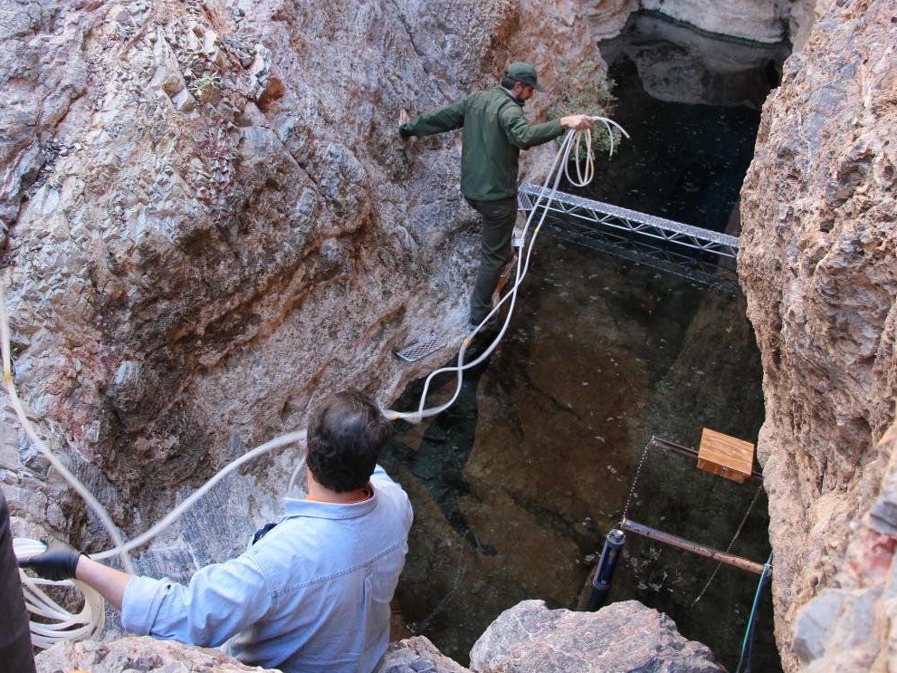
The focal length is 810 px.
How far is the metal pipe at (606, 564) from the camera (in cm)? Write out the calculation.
Edge pixels: (619, 527), (592, 611)
Real span ≈ 39.6 cm
Apparent span = √((619 - 592)² + (611 - 527)²) = 88 px
Distance = focal length · real span / apparent span = 810 · 39.6 / 88 = 364.5 cm
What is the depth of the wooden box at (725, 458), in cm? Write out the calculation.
Edge pixels: (698, 448), (753, 467)
Real span ≈ 27.0 cm
Apparent span = √((753 - 698)² + (467 - 448)²) = 58 px
Distance = focal length · real span / apparent span = 810 · 27.0 / 58 = 377.1 cm
